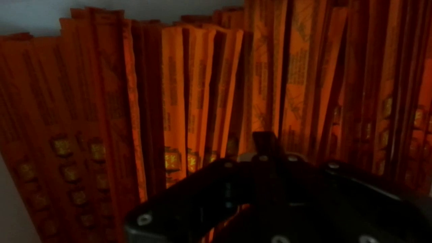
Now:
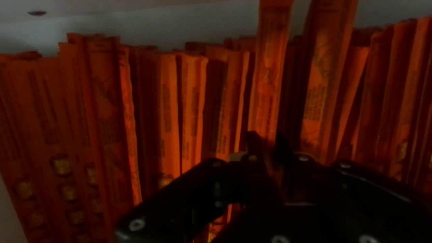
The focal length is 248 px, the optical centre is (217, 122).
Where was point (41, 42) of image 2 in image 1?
[33, 22]
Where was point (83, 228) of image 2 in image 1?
[86, 208]
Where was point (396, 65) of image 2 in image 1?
[376, 22]
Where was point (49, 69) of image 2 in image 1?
[42, 49]
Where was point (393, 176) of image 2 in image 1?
[380, 132]
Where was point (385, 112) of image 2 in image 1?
[368, 69]
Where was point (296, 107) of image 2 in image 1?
[285, 71]
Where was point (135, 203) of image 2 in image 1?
[139, 177]
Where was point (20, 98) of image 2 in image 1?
[15, 80]
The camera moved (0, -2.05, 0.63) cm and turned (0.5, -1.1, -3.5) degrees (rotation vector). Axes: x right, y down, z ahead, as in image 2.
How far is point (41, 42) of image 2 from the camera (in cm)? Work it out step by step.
Match in image 1: (33, 22)
Lens distortion: small
Corrected for the turn = (33, 22) rotated by (-0.5, 1.1, 3.5) degrees = (47, 15)
Shift in y = 15 − 42 = -27 px
Pixels from centre = 15 − 122 = -107 px
Depth = (focal length × move down − pixels from centre × move ahead) / shift = (248 × (-2.05) − (-107) × 0.63) / (-27) = (-508.4 − (-67.41)) / (-27) = -440.99 / (-27) = 16.3 cm
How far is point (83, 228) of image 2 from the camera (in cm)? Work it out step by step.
Match in image 1: (86, 208)
Lens distortion: small
Corrected for the turn = (86, 208) rotated by (-0.5, 1.1, 3.5) degrees = (87, 202)
Shift in y = 202 − 228 = -26 px
Pixels from centre = 202 − 122 = 80 px
Depth = (focal length × move down − pixels from centre × move ahead) / shift = (248 × (-2.05) − 80 × 0.63) / (-26) = (-508.4 − 50.4) / (-26) = -558.8 / (-26) = 21.5 cm
